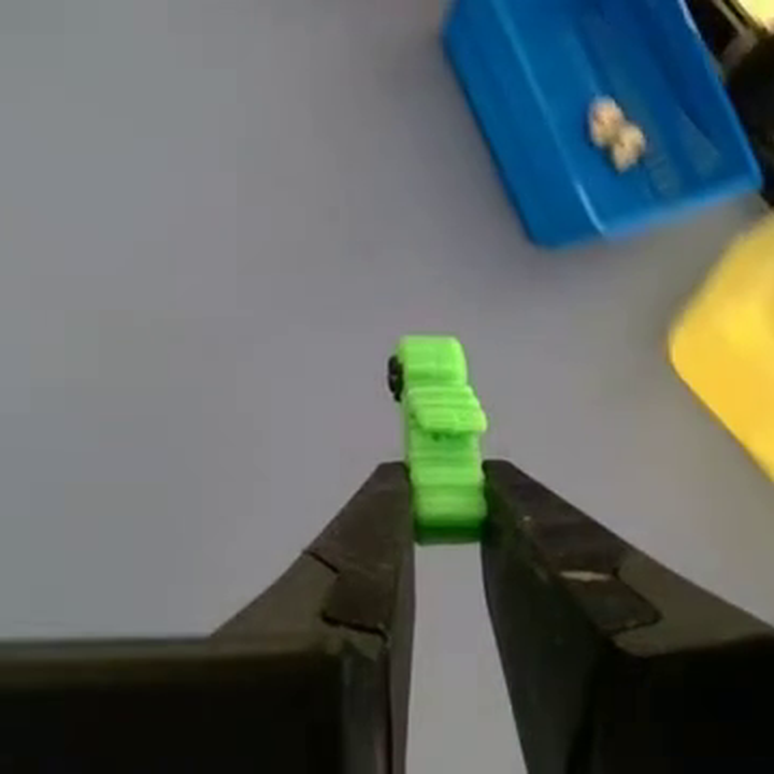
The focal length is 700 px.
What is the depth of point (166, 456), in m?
0.271
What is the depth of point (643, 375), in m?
0.361
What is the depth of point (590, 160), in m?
0.369
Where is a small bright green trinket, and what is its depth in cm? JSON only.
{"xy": [437, 439], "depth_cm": 10.0}
